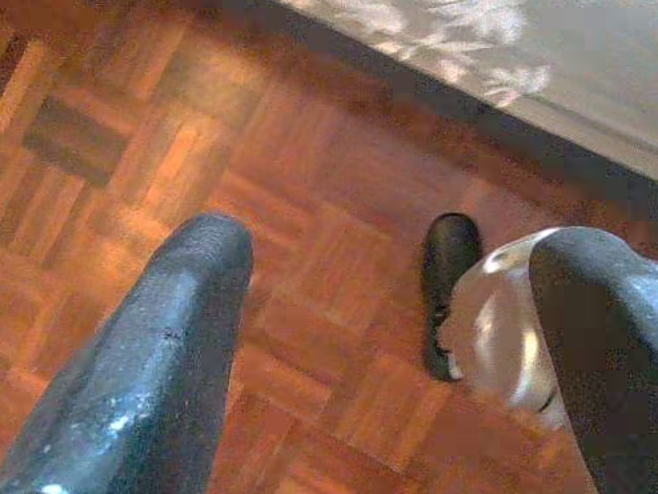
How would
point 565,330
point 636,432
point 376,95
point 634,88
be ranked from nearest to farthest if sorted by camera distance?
point 636,432 → point 565,330 → point 634,88 → point 376,95

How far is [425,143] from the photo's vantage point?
65.2 centimetres

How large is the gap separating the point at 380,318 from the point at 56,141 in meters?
0.47

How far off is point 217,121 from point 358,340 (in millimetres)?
329

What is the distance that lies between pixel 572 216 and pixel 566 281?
2.010 feet

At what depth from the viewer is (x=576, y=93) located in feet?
1.21

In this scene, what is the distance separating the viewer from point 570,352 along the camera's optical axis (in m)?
0.09

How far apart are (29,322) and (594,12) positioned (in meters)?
0.73

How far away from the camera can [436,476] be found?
688mm

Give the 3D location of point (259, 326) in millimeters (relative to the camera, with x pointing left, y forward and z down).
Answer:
(89, 692, 101)

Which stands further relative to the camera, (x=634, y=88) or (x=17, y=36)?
(x=17, y=36)

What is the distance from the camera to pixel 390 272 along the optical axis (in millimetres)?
671

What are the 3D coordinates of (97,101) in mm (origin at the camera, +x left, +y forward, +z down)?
(298, 692, -188)

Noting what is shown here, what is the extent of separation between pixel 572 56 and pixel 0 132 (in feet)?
2.29

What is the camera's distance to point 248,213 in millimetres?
682

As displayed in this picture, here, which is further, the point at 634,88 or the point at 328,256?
the point at 328,256

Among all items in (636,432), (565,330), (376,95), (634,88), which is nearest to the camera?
(636,432)

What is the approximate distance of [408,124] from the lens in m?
0.65

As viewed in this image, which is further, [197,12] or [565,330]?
[197,12]

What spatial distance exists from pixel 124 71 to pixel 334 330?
1.403ft

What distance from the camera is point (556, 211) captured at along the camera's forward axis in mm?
645

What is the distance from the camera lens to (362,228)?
66.9 cm

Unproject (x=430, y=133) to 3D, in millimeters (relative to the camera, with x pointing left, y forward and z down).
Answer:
(-125, 650, -140)
